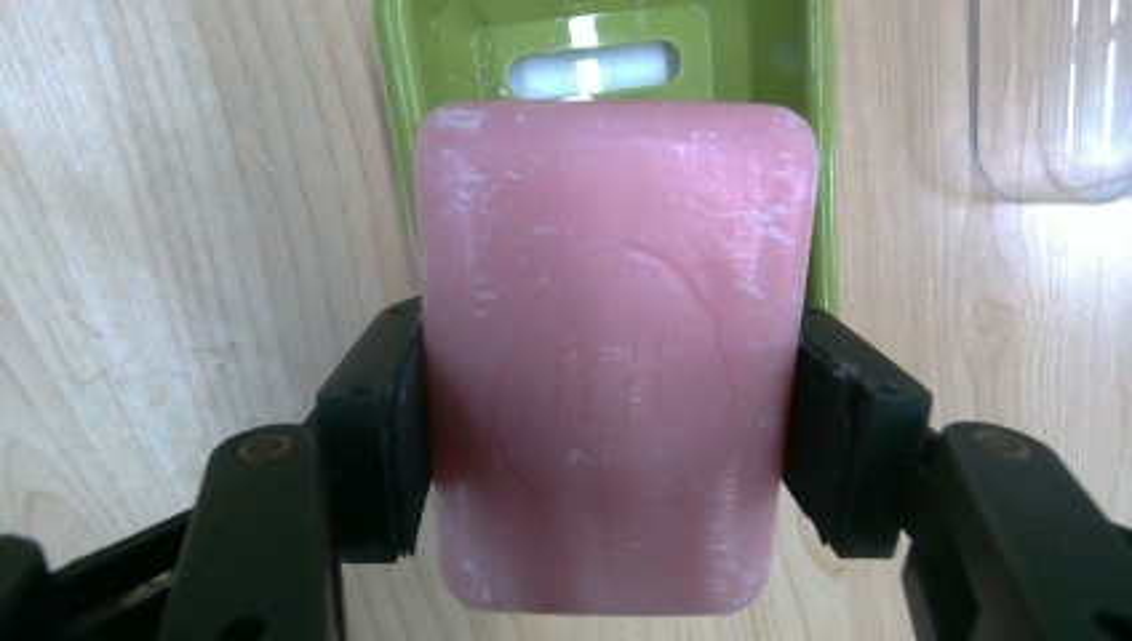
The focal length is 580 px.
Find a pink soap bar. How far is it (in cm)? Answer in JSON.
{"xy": [618, 212], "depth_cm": 6.1}
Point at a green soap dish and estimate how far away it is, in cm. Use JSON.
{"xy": [465, 49], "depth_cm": 12.9}
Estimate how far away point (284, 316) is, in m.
0.149
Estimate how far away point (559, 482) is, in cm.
6.9
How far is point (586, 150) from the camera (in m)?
0.061
